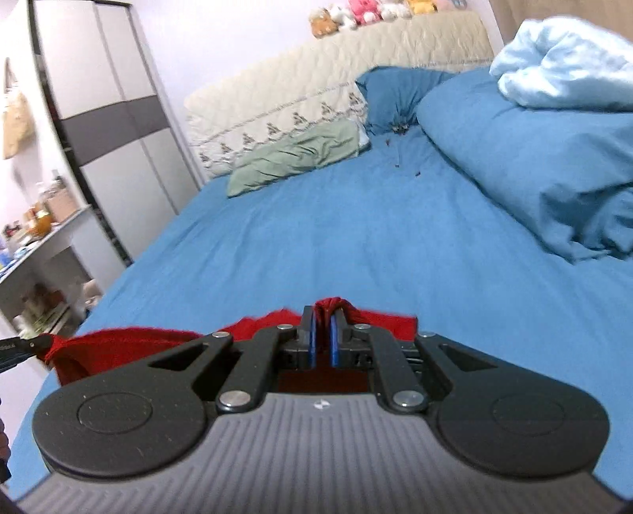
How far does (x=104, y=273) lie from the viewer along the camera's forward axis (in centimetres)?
91.6

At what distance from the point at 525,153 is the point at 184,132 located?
189.5 cm

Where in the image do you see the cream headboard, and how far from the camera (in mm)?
(317, 75), 1313 mm

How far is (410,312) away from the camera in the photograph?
1.299 ft

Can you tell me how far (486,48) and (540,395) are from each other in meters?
1.753

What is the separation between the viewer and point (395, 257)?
0.511m

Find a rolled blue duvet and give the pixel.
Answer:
[534,158]

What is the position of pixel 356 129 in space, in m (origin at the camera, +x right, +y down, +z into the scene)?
(0.137, -0.473, 1.093)

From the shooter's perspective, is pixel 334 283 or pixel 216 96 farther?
pixel 216 96

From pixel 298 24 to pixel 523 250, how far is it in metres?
1.612

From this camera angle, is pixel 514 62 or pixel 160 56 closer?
pixel 514 62

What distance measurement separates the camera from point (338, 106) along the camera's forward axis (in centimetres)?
135.1

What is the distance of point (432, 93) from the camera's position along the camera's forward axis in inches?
34.36

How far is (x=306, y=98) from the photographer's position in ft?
4.468

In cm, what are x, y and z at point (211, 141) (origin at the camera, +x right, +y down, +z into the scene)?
(-63.5, -62.1, 152.8)

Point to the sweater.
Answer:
(119, 348)

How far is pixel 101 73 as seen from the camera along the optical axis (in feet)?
3.330

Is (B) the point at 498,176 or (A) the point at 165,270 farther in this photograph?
(A) the point at 165,270

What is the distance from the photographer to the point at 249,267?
2.206 feet

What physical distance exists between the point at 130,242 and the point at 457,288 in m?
1.294
